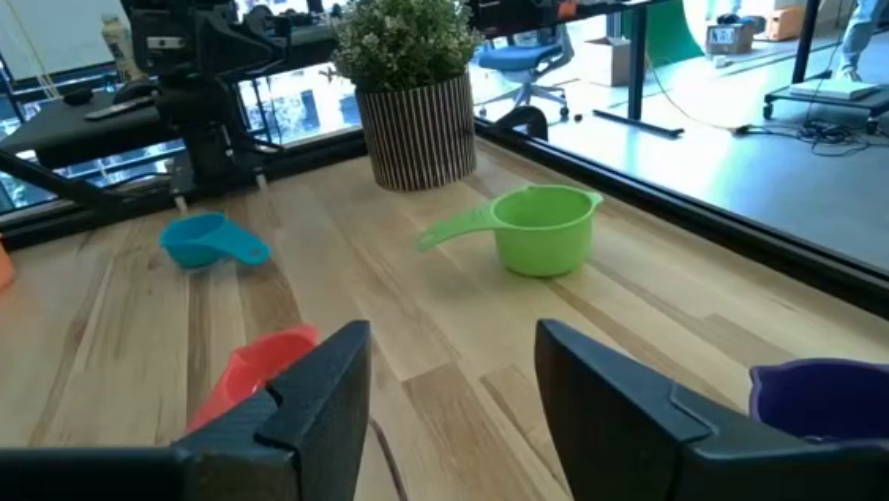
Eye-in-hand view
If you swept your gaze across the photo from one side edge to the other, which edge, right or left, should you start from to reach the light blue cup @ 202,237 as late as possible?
Right.
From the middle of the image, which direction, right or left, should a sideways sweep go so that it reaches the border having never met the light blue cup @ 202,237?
Right.
